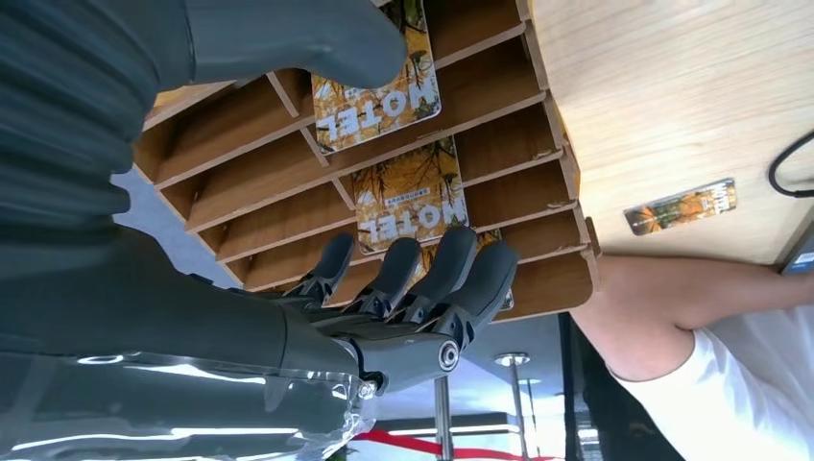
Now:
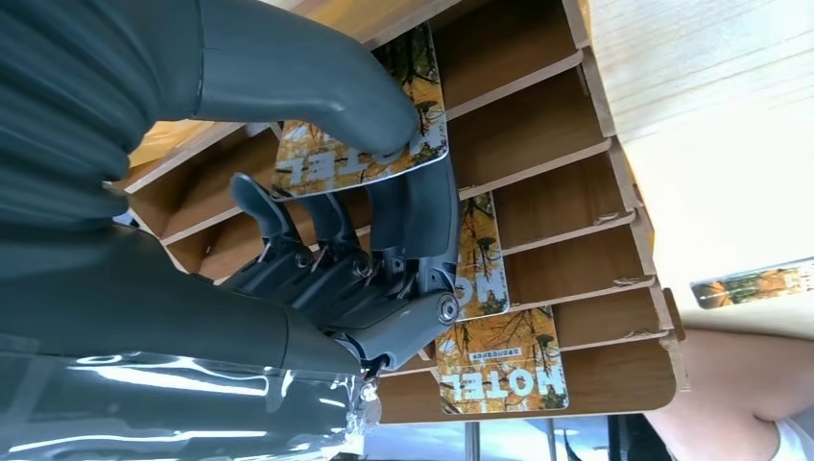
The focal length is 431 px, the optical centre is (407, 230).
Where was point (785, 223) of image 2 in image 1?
[700, 148]
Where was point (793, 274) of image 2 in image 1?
[708, 196]
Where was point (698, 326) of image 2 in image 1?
[633, 252]
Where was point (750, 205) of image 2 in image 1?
[670, 130]
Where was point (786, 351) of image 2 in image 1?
[704, 270]
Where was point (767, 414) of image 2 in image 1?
[685, 323]
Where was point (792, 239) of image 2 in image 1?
[706, 163]
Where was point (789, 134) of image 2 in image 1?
[698, 61]
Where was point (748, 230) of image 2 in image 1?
[669, 155]
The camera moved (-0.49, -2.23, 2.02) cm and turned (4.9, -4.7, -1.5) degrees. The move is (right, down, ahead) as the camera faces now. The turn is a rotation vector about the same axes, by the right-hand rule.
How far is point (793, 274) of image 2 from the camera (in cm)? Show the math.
Match in image 1: (708, 196)
Lens distortion: small
Without the rotation = (708, 196) rotated by (-4.9, 4.7, 1.5) degrees = (763, 241)
Disparity in y = 241 - 274 = -33 px
Pixels from centre = 241 - 230 = 11 px
Depth = (focal length · move down - pixels from centre · move ahead) / disparity = (431 · (-2.23) - 11 · 2.02) / (-33) = (-961.13 - 22.22) / (-33) = -983.35 / (-33) = 29.8 cm
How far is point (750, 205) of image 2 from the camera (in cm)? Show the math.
Match in image 1: (670, 130)
Lens distortion: small
Without the rotation = (670, 130) rotated by (-4.9, 4.7, 1.5) degrees = (719, 171)
Disparity in y = 171 - 205 = -34 px
Pixels from centre = 171 - 230 = -59 px
Depth = (focal length · move down - pixels from centre · move ahead) / disparity = (431 · (-2.23) - (-59) · 2.02) / (-34) = (-961.13 - (-119.18)) / (-34) = -841.95 / (-34) = 24.8 cm
